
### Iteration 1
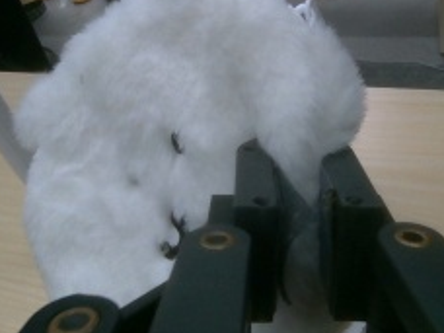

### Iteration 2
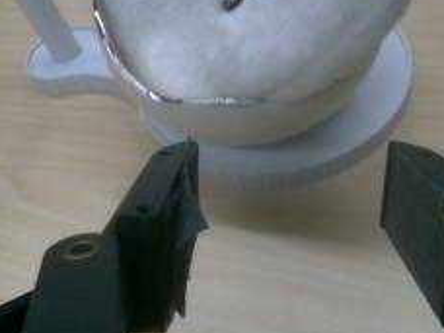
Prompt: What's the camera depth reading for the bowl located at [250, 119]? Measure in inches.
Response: Around 6.7 in.

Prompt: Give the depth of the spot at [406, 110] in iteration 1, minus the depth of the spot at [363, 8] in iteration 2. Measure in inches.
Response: 10.4 in.

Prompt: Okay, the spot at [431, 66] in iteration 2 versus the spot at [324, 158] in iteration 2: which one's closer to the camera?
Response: The spot at [324, 158] in iteration 2.

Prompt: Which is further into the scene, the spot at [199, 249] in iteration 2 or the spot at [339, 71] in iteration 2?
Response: The spot at [199, 249] in iteration 2.

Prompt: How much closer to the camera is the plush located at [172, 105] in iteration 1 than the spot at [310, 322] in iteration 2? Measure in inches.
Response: 1.9 in.

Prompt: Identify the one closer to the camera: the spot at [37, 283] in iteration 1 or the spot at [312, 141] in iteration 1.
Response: The spot at [312, 141] in iteration 1.

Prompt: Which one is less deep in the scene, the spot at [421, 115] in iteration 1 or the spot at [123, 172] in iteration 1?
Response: The spot at [123, 172] in iteration 1.

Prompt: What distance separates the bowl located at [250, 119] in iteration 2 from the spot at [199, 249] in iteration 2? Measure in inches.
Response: Around 2.9 in.

